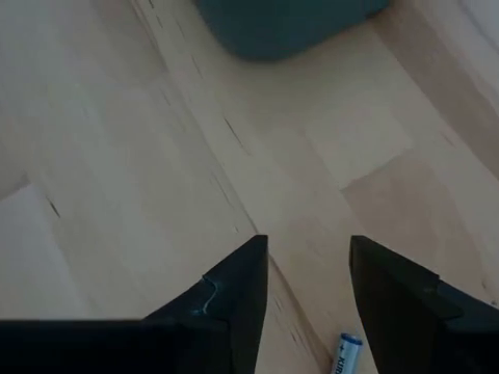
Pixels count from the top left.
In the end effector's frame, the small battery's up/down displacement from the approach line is 65 mm down.
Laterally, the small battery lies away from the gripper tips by 24 mm to the right.
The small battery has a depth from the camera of 151 mm.
